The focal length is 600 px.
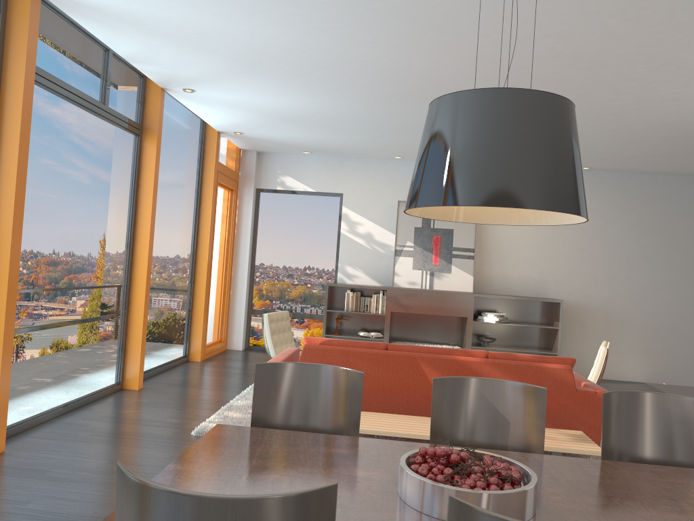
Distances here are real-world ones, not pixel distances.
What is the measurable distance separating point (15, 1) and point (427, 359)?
12.5 ft

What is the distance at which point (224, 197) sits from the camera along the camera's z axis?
9109 millimetres

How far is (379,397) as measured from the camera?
4594mm

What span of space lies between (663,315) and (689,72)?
5268mm

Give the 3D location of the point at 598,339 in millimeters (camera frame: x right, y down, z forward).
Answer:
(3811, 1274, 9097)

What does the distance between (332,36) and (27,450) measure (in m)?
3.68

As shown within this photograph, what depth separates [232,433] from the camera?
243 cm

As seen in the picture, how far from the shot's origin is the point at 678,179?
29.7ft

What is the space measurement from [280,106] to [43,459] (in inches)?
167

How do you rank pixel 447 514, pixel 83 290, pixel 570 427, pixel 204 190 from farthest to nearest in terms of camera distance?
1. pixel 204 190
2. pixel 83 290
3. pixel 570 427
4. pixel 447 514

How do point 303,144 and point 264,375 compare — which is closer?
point 264,375

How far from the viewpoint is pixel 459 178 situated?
169cm

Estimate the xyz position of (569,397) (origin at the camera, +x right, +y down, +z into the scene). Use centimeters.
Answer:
(165, 106, 445)

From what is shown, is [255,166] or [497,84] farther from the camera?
[255,166]

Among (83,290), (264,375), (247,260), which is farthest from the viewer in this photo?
(247,260)

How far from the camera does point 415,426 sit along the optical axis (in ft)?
13.5

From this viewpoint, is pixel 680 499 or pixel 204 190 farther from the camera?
pixel 204 190

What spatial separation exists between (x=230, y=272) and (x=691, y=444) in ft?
24.9

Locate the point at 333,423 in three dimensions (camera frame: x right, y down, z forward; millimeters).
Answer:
(-58, 738, 2638)

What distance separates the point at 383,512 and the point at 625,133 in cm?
629

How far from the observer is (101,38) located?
4934 millimetres

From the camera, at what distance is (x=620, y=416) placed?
2.55 metres

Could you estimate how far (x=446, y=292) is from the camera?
28.3 ft
